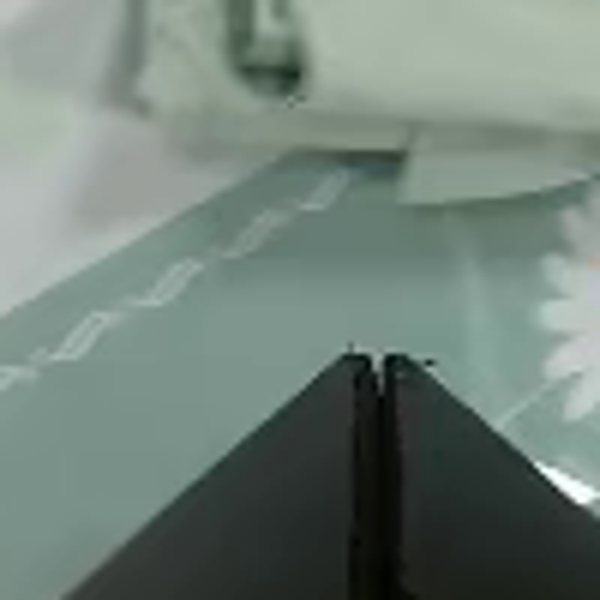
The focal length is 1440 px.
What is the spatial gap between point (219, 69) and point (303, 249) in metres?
0.07

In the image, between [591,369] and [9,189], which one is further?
[591,369]

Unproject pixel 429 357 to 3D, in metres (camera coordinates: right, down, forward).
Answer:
(0.047, 0.021, 0.524)

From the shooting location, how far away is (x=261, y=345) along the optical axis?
0.49 metres

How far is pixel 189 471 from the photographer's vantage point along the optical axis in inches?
18.69

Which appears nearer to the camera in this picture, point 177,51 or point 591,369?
point 177,51

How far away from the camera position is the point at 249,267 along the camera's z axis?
1.580 ft

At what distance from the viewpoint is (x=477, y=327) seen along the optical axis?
0.54 m

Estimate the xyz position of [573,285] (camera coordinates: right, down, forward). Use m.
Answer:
(0.107, -0.006, 0.562)

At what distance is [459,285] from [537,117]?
0.07 metres

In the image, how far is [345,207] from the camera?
50.1 centimetres

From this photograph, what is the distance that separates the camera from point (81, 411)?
17.79 inches

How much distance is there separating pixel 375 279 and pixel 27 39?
150 mm

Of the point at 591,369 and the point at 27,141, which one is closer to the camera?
the point at 27,141

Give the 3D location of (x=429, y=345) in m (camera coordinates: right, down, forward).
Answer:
(0.047, 0.016, 0.524)

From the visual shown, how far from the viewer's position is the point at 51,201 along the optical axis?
1.453 ft

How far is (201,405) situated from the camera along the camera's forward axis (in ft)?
1.56

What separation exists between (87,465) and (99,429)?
0.01 metres

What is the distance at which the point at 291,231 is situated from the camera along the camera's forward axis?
0.49m

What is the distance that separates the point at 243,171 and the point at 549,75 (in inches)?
5.62

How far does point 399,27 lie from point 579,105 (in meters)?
0.09
